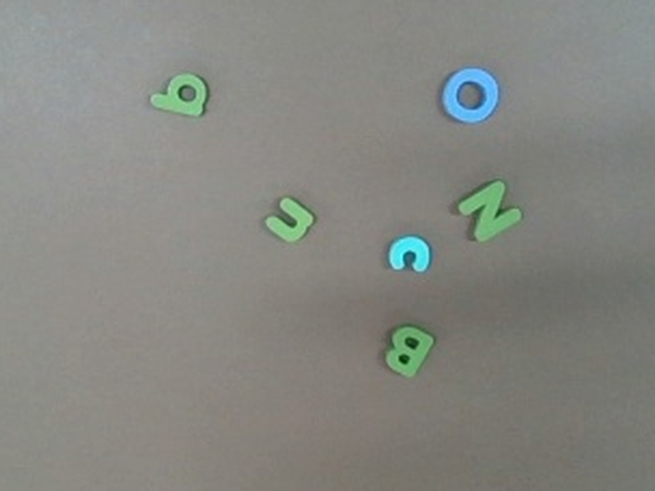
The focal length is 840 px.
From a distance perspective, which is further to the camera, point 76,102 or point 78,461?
point 78,461

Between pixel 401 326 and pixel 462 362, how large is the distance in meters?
0.048

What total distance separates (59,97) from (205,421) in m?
0.232

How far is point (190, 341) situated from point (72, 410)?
94 millimetres

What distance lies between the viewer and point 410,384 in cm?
56.3

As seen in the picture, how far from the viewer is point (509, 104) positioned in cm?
53.7

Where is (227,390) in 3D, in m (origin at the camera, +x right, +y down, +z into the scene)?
(-0.068, 0.097, 0.552)

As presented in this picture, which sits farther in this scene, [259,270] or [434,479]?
[434,479]

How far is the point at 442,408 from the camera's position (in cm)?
56.7

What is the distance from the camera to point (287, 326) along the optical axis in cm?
54.9

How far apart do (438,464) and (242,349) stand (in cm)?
15.6

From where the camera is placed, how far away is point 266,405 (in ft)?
1.825

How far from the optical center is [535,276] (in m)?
0.558

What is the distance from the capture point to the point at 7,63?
504 millimetres

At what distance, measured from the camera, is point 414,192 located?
54.1 centimetres

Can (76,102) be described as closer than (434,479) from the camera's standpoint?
Yes

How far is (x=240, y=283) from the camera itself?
541 millimetres

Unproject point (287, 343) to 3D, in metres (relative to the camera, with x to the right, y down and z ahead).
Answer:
(-0.027, 0.065, 0.551)

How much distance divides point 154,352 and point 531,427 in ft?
0.847

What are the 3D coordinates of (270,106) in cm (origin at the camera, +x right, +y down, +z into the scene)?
(-3.7, -8.7, 52.4)
